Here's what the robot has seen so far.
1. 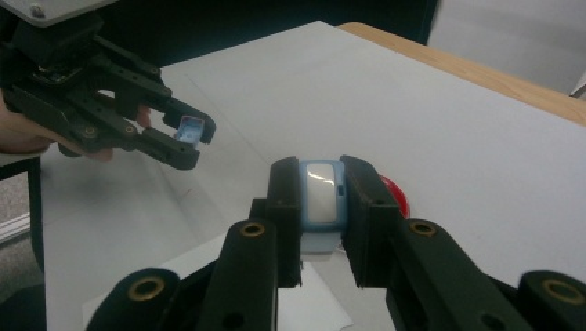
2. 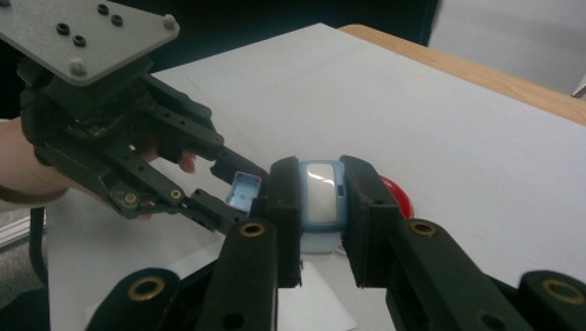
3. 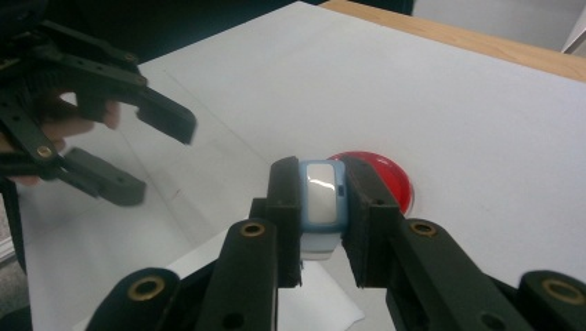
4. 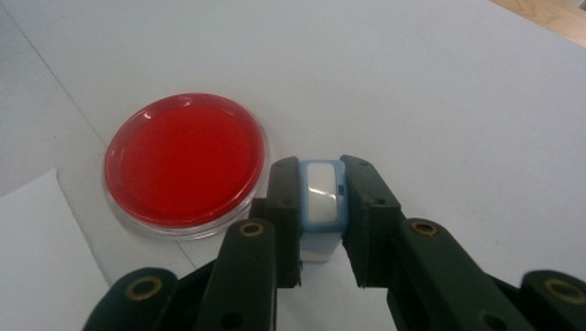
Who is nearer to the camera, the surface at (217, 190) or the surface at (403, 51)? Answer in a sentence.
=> The surface at (217, 190) is closest.
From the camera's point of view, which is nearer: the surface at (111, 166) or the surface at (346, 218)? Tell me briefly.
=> The surface at (346, 218), I think.
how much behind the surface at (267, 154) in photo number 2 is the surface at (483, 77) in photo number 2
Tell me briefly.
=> Close to 5.1 inches.
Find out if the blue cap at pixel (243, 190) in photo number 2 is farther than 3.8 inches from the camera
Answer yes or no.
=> Yes.
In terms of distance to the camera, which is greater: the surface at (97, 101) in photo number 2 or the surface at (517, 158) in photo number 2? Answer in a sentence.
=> The surface at (517, 158) in photo number 2 is the farther one.
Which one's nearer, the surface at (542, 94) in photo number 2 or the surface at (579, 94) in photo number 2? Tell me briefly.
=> The surface at (542, 94) in photo number 2.
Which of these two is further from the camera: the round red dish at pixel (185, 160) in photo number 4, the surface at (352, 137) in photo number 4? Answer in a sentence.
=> That would be the surface at (352, 137) in photo number 4.
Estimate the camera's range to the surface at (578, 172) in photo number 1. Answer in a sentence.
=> The surface at (578, 172) in photo number 1 sits about 10.7 inches away.
